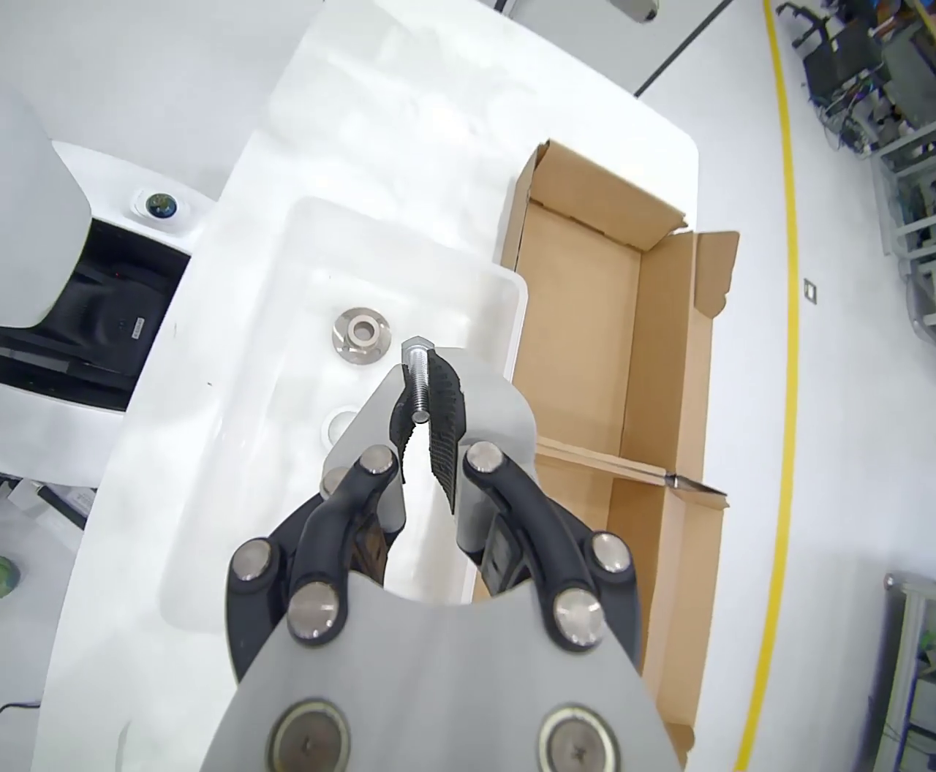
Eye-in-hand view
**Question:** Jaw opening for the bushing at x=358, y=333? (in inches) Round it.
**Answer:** 2

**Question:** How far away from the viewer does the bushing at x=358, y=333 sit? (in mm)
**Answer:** 338

